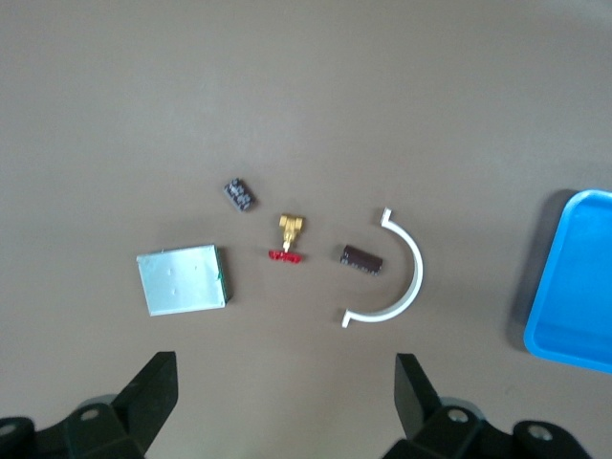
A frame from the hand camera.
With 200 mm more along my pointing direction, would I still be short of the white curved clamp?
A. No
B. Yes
B.
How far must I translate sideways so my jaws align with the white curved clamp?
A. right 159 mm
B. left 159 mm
A.
